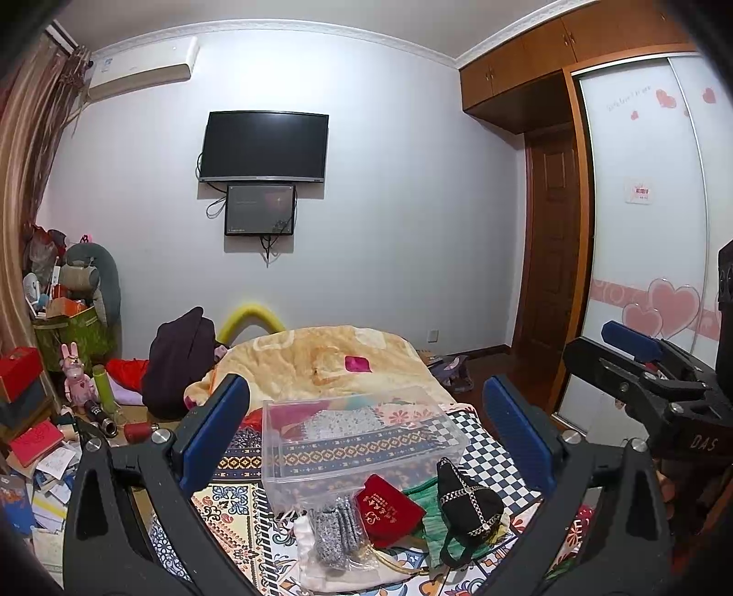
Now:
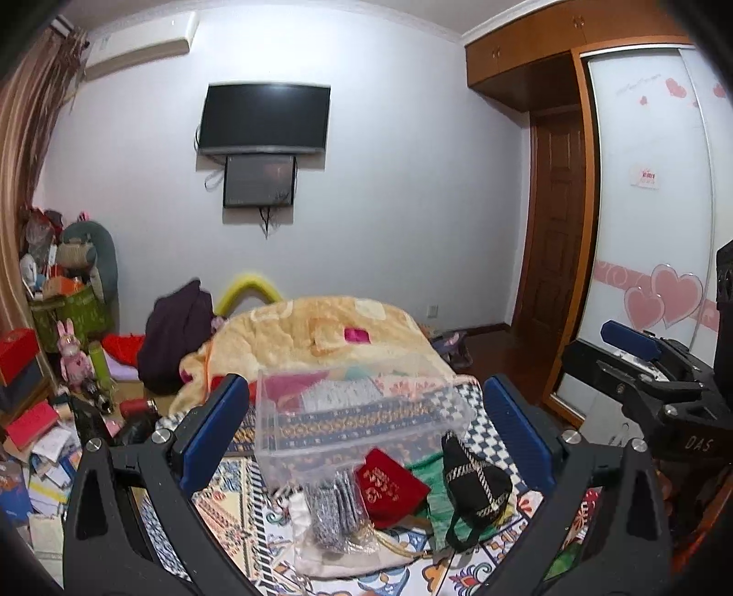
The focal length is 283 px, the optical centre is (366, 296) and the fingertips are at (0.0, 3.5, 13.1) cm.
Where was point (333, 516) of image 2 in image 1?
[335, 537]
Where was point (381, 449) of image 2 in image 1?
[380, 476]
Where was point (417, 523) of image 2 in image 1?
[414, 543]
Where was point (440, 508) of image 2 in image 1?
[435, 529]
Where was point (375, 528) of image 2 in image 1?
[375, 547]
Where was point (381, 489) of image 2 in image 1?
[379, 512]
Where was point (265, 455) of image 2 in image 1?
[270, 482]
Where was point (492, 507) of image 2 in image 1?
[483, 527]
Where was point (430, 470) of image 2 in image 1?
[426, 494]
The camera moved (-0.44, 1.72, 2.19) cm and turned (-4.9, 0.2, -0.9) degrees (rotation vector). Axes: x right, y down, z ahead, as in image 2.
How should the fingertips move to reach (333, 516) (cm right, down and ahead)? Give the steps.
Same point in image 1: (335, 537)
Lens distortion: too large to triangulate
Depth ≈ 19.0 cm
Right of the camera ≈ -3.0 cm
Down from the camera ≈ 19.2 cm
Offset = (right, down, depth) - fingertips = (-3.0, 19.2, 19.0) - (0.0, 3.5, 13.1) = (-3.0, 15.7, 5.9) cm
Would the fingertips close on that exact spot? no
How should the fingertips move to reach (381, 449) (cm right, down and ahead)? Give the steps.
Same point in image 1: (380, 476)
Lens distortion: too large to triangulate
Depth ≈ 27.5 cm
Right of the camera ≈ 1.6 cm
Down from the camera ≈ 16.7 cm
Offset = (right, down, depth) - fingertips = (1.6, 16.7, 27.5) - (0.0, 3.5, 13.1) = (1.6, 13.2, 14.4) cm
Would the fingertips close on that exact spot? no
